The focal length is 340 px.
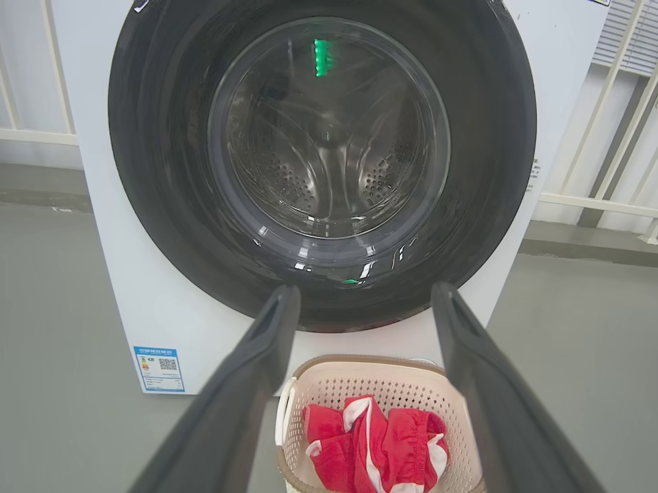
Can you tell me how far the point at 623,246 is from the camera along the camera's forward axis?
145.8 centimetres

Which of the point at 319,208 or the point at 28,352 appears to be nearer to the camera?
the point at 319,208

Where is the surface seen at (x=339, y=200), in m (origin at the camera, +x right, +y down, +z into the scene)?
(0.018, -0.069, 0.525)

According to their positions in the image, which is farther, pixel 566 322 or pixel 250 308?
pixel 566 322

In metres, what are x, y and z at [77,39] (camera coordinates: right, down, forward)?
(-0.275, -0.228, 0.393)

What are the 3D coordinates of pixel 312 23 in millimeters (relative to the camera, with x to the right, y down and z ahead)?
(-17, -245, 377)

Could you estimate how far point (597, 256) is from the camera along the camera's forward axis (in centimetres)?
144.6

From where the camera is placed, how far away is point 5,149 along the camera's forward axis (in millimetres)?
1505

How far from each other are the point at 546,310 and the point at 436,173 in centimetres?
88.7

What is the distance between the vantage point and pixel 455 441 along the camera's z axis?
52.8cm

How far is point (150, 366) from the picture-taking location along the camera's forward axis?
2.012 feet

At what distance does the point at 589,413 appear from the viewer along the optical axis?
675 mm

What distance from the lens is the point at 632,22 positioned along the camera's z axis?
116.2 cm

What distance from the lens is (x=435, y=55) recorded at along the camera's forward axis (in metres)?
0.372

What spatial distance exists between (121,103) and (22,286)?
2.799 ft

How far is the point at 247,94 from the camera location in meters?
0.440

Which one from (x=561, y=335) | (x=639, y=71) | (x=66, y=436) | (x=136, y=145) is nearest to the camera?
(x=136, y=145)

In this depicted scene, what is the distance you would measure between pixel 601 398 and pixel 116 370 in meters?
1.112

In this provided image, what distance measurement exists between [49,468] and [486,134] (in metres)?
0.816

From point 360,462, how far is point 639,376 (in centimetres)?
87.0

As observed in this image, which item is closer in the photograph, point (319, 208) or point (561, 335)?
point (319, 208)

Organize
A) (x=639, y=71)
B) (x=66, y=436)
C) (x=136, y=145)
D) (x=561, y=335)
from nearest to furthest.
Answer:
(x=136, y=145)
(x=66, y=436)
(x=561, y=335)
(x=639, y=71)

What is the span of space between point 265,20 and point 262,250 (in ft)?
0.934
